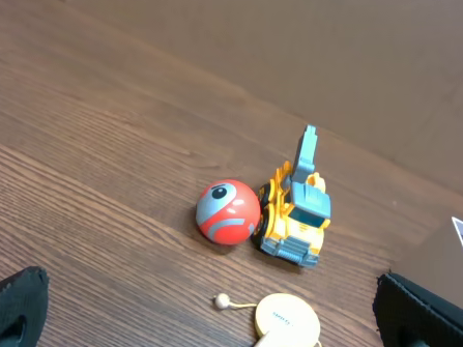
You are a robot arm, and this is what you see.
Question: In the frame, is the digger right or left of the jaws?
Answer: Right

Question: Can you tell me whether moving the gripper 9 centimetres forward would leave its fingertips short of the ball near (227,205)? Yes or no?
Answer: Yes

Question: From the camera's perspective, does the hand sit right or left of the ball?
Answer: Left

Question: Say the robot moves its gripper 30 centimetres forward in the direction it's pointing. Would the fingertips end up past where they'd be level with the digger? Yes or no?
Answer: Yes

